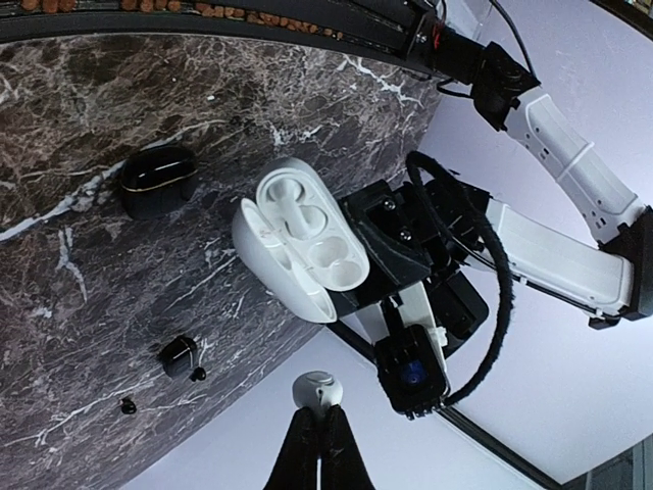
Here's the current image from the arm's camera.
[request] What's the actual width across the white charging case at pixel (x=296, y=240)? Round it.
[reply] It measures about 4 cm.
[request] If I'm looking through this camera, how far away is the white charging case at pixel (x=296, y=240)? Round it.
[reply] It's 13 cm away.
